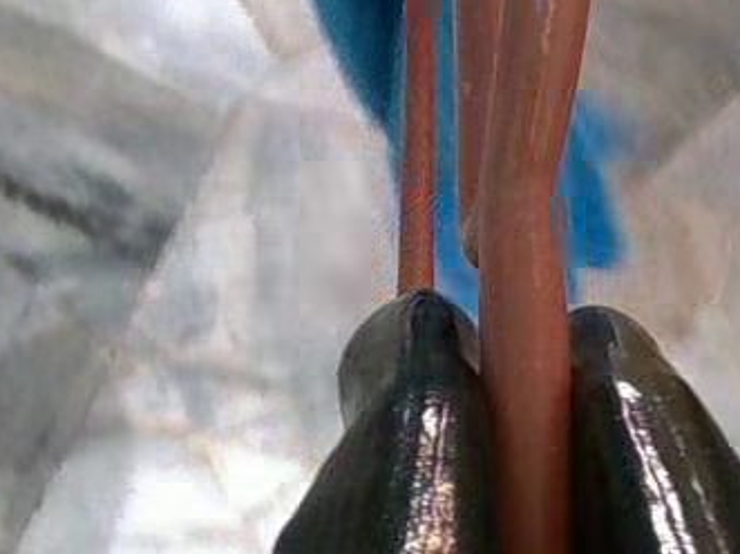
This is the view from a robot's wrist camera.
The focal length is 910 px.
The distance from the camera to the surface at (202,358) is 29.3 inches.
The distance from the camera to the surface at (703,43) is 34.7 inches.
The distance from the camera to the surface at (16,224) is 30.4 inches.
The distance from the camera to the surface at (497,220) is 3.2 inches.
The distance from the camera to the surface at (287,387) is 29.1 inches.
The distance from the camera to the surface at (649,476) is 2.5 inches.
